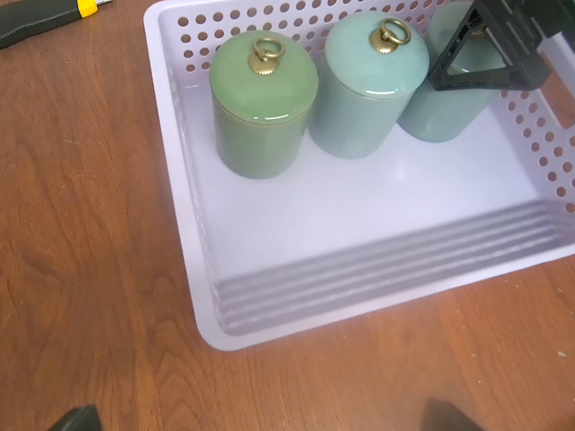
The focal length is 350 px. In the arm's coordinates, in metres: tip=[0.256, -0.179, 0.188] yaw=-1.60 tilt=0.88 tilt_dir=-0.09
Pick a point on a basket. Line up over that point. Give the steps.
Basket: at (391, 227)
Spot straight below the gripper: (248, 391)
Gap right in the image ≈ 0.125 m
Gap up in the image ≈ 0.123 m
Image right, in the arm's axes = (cos(yaw), sin(yaw)) = (cos(-1.60), sin(-1.60)) = (-0.029, -1.000)
Image up, in the arm's axes = (-sin(yaw), cos(yaw)) = (1.000, -0.029)
Move = gap right × image right + gap up × image up = 0.125 × (-0.029, -1.000) + 0.123 × (1.000, -0.029) = (0.119, -0.129) m
Target = tip + move = (0.256, -0.179) + (0.119, -0.129) = (0.375, -0.308) m
Distance to move = √(0.119² + (-0.129)²) = 0.176 m
Lined up to begin with (within 0.02 m)? 0.176 ≥ 0.02, so no
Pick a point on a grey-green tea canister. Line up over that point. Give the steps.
Grey-green tea canister: at (263, 73)
Spot straight below the gripper: (248, 391)
Gap right in the image ≈ 0.005 m
Gap up in the image ≈ 0.192 m
Image right, in the arm's axes = (cos(yaw), sin(yaw)) = (cos(-1.60), sin(-1.60)) = (-0.029, -1.000)
Image up, in the arm's axes = (-sin(yaw), cos(yaw)) = (1.000, -0.029)
Move = gap right × image right + gap up × image up = 0.005 × (-0.029, -1.000) + 0.192 × (1.000, -0.029) = (0.192, -0.011) m
Target = tip + move = (0.256, -0.179) + (0.192, -0.011) = (0.448, -0.190) m
Distance to move = √(0.192² + (-0.011)²) = 0.192 m
Lined up to begin with (within 0.02 m)? 0.192 ≥ 0.02, so no
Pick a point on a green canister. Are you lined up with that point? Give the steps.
Green canister: at (436, 117)
Spot straight below the gripper: (248, 391)
Gap right in the image ≈ 0.165 m
Gap up in the image ≈ 0.209 m
Image right, in the arm's axes = (cos(yaw), sin(yaw)) = (cos(-1.60), sin(-1.60)) = (-0.029, -1.000)
Image up, in the arm's axes = (-sin(yaw), cos(yaw)) = (1.000, -0.029)
Move = gap right × image right + gap up × image up = 0.165 × (-0.029, -1.000) + 0.209 × (1.000, -0.029) = (0.204, -0.171) m
Target = tip + move = (0.256, -0.179) + (0.204, -0.171) = (0.460, -0.350) m
Distance to move = √(0.204² + (-0.171)²) = 0.266 m
Lined up (within 0.02 m)? 0.266 ≥ 0.02, so no
